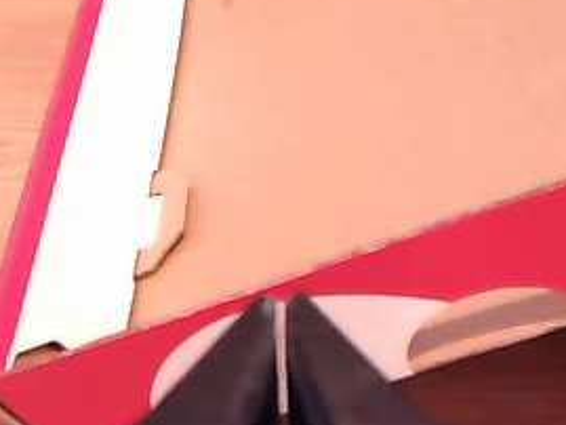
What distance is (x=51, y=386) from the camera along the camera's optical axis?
0.210m

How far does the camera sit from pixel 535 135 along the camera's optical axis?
0.768 ft

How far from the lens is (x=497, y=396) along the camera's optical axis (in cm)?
27.7

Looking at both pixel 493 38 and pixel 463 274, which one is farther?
pixel 493 38

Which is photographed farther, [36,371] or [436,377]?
[436,377]

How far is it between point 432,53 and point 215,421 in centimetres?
20.2

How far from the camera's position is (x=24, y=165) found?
32.8 centimetres

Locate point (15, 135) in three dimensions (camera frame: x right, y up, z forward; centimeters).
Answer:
(-9.6, 2.8, 33.9)

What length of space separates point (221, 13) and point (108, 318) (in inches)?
6.10

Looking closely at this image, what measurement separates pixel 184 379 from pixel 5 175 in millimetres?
234

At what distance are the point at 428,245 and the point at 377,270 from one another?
1.1 centimetres

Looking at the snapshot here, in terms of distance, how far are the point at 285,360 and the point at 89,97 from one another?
0.206 metres

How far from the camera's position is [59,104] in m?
0.293

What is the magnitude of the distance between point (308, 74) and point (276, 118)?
0.065 feet

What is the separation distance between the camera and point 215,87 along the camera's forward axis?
0.338 m

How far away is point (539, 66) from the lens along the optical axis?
25.1 centimetres

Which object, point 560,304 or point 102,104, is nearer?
point 560,304

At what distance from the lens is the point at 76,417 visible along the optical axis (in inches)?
8.53

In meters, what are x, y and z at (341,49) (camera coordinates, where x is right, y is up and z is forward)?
(0.019, 0.053, 0.308)

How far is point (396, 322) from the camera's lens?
197 millimetres

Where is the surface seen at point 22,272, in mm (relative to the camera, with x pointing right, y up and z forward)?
(-68, -15, 248)
